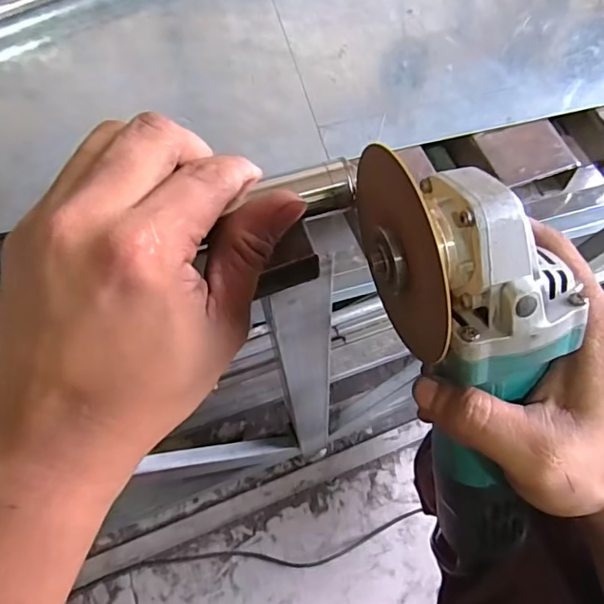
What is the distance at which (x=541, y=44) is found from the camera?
31.2 cm

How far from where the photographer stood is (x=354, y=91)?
0.300 m

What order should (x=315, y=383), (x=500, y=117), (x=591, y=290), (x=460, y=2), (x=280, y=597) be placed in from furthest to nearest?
(x=280, y=597)
(x=315, y=383)
(x=460, y=2)
(x=500, y=117)
(x=591, y=290)

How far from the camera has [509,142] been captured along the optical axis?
283 mm

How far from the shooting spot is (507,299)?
20.8 centimetres

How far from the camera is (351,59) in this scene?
31.2 cm

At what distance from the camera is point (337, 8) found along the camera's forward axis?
1.088ft

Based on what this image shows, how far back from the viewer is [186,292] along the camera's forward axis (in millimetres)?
205

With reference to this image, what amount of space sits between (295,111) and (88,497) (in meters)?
0.214

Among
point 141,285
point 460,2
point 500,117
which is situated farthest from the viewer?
point 460,2

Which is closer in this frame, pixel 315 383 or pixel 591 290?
pixel 591 290

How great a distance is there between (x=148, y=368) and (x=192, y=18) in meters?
0.233

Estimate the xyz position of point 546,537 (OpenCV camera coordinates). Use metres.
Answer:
(0.172, 0.166, 0.356)

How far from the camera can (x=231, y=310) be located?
0.226m

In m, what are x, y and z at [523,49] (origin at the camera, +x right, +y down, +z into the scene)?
(0.134, -0.151, 0.311)

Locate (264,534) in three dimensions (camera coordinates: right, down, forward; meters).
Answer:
(-0.066, 0.440, 1.001)

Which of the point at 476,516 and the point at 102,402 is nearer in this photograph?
the point at 102,402

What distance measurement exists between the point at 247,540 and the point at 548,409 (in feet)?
2.919

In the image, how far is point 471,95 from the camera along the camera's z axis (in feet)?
0.975

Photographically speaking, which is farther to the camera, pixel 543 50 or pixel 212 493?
pixel 212 493

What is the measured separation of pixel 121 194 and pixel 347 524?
3.076 feet

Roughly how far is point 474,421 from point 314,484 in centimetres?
85.8

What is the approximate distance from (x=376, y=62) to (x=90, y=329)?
222mm
